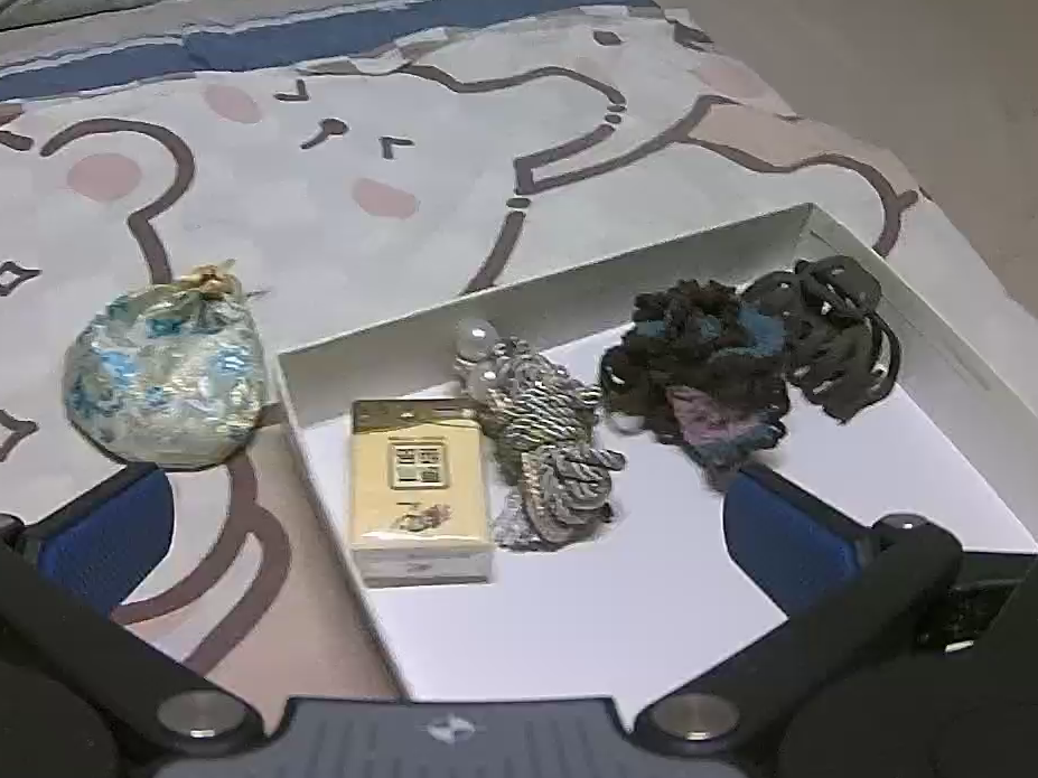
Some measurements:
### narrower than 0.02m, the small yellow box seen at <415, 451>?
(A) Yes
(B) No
B

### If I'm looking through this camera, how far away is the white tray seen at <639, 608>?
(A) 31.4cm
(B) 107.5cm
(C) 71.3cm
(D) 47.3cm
A

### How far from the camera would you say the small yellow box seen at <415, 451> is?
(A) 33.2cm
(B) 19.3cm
A

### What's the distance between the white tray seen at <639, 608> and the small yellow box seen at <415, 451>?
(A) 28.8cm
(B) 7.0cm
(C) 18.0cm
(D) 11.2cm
D

